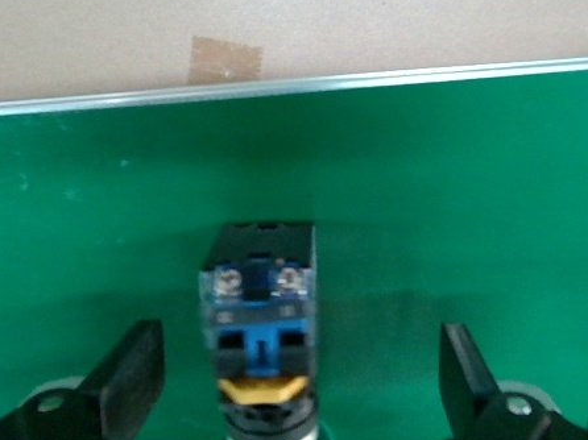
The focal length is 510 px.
- The green-capped button near x=259, y=343, relative to the gripper: left side or right side?
- left
- Camera-to-green-capped button near x=259, y=343 range? Use cm.
- 13.3cm
